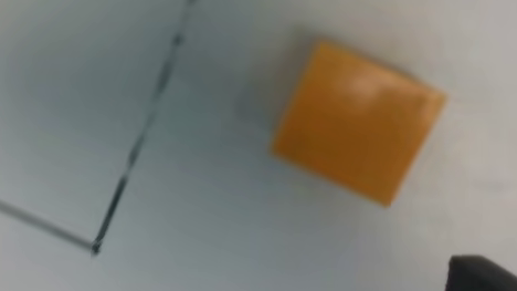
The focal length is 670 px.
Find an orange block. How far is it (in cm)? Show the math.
Location: (359, 118)
Edges: (296, 94), (418, 151)
Size in pixels = √((418 − 296)² + (151 − 94)²) = 135 px
True size ≈ 4.2 cm
Distance = focal length × true size / size in pixels = 670 × 4.2 / 135 = 20.8 cm
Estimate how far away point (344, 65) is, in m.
0.212
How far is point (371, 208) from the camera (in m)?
0.255
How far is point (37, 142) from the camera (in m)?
0.276
